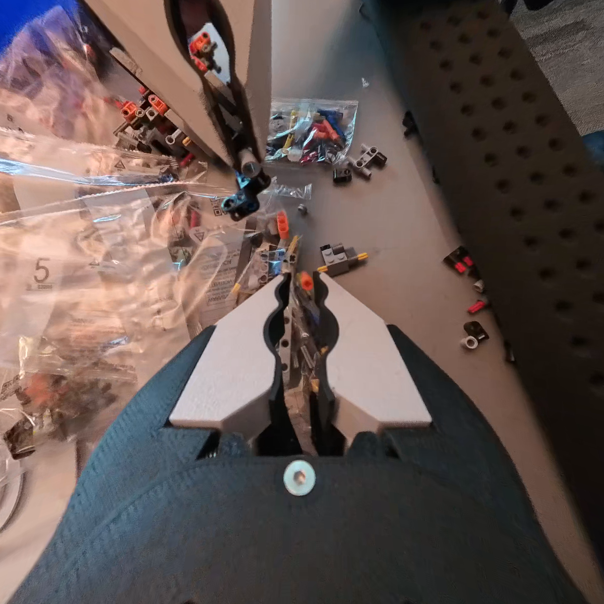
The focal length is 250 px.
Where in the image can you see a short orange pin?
(306, 282)

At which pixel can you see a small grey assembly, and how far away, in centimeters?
[340,258], 18.7 centimeters

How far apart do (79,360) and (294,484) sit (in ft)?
0.690

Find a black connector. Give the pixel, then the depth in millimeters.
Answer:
(243,196), 116 millimeters

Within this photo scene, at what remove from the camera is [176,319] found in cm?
19.0

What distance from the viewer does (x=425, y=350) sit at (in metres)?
0.181

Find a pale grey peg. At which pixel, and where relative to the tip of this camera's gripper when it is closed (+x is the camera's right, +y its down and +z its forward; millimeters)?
[250,161], offset (-21, -41, -49)

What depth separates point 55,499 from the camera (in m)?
0.191

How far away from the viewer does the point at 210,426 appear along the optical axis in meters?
0.062

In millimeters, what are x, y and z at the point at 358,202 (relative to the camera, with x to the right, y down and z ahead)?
(47, -83, 210)

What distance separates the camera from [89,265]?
0.196 m

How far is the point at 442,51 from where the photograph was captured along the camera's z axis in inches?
7.78

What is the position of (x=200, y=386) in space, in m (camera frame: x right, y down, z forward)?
(-0.029, 0.024, 0.072)

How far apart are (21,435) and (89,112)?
0.952 ft

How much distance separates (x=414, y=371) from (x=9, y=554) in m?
0.322

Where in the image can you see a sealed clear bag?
(310,134)

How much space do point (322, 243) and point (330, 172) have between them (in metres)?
0.066

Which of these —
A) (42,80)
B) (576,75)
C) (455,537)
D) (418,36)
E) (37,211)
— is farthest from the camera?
(576,75)

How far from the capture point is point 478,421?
6.3 cm

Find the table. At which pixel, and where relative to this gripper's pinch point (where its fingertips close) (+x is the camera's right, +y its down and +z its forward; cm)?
[408,261], offset (8.2, -1.6, 4.3)

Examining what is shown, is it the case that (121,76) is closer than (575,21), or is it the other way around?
(121,76)

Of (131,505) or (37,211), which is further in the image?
(37,211)

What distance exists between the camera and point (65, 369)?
0.606ft
